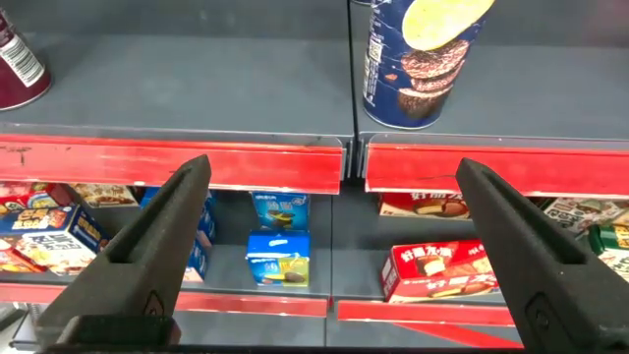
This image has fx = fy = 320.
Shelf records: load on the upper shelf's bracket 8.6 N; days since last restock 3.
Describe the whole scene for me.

A gripper with two dark fingers faces a set of grey store shelves with red front edges. The upper shelf holds a couple of cylindrical containers, while the lower one has various packaged goods in boxes and packets. Large parts of the shelves are empty.

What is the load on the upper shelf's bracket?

The load on the upper shelf's bracket is 8.6 N.

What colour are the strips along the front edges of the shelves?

The strips are red.

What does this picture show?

It shows a gripper's fingers in front of partly stocked shelves of packaged goods.

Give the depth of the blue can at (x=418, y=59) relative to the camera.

223 millimeters

